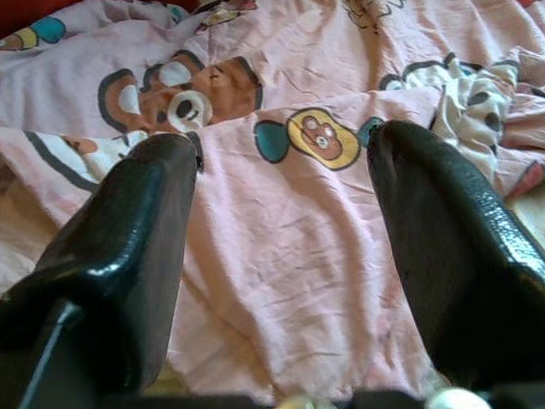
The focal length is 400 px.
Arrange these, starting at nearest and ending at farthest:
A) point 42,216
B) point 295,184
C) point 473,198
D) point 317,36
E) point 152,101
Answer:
point 473,198, point 42,216, point 295,184, point 152,101, point 317,36

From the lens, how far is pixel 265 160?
393 millimetres

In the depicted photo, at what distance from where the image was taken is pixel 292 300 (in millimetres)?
325

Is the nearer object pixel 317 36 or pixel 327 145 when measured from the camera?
pixel 327 145

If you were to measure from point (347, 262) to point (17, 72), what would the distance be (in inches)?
14.91

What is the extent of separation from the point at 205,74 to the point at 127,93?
3.82 inches

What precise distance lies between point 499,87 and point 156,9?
0.510 metres

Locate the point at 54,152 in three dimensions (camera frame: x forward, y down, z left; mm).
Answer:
(329, -44, 181)

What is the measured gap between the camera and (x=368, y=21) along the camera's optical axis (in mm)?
567

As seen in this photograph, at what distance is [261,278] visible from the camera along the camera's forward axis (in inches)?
12.88

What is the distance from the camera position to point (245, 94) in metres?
0.463

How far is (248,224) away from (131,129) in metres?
0.178

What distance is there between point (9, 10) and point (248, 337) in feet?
1.488

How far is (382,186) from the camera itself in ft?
0.311

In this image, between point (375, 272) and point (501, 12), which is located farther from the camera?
point (501, 12)

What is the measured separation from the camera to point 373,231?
13.96 inches

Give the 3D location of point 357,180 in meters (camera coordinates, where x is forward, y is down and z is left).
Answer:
(0.381, -0.023, -0.081)

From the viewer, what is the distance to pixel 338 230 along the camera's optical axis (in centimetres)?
35.2

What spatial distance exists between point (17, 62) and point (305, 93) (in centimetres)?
31.4

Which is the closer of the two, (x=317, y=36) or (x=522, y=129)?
(x=522, y=129)

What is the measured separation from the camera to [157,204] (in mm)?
65

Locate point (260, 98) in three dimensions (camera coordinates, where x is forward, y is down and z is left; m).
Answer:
(0.457, -0.124, 0.015)

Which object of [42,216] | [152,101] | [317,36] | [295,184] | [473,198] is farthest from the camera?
[317,36]
